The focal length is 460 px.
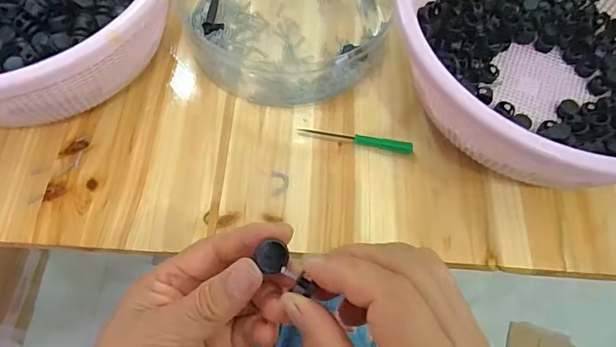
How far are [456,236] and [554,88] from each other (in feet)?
0.597

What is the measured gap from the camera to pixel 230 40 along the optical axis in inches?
17.42

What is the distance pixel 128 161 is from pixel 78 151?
45 millimetres

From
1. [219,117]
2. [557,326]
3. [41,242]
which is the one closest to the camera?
[41,242]

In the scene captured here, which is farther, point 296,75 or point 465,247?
point 296,75

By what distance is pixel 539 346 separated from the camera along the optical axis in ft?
3.506

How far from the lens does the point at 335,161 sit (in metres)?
0.392

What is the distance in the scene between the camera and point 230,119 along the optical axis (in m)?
0.408

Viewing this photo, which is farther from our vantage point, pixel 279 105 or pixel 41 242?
pixel 279 105

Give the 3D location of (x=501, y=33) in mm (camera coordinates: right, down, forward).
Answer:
(187, -135, 446)

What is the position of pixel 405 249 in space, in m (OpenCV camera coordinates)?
(0.043, 0.034, 0.205)

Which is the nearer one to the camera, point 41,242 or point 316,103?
point 41,242

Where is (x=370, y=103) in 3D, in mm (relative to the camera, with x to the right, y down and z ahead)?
(57, -64, 423)

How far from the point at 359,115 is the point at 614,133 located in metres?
0.218

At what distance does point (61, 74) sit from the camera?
313 mm

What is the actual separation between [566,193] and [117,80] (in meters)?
0.383

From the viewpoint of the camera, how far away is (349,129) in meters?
0.405

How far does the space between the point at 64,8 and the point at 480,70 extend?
36.1cm

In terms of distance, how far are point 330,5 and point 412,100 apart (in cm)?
13.4

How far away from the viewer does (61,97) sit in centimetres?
35.4

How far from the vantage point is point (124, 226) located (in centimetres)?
36.1

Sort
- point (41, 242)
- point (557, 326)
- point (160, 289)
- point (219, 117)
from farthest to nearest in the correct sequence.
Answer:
point (557, 326) → point (219, 117) → point (41, 242) → point (160, 289)

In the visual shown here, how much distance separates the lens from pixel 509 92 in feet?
1.387
